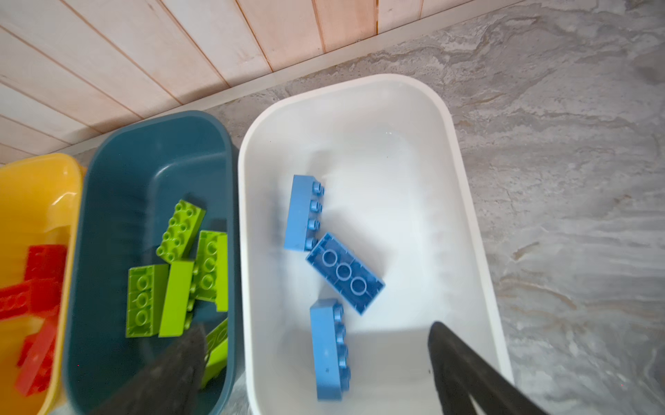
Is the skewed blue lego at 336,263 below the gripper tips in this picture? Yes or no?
No.

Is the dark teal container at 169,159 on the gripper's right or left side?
left

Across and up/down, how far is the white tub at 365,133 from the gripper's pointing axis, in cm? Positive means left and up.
-4, 4

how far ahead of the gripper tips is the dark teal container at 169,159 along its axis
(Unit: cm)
21

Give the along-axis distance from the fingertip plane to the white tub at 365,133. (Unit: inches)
7

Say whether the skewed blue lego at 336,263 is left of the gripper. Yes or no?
No.

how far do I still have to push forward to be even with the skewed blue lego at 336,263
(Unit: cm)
10

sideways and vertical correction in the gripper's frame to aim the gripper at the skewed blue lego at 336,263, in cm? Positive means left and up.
-1, -4

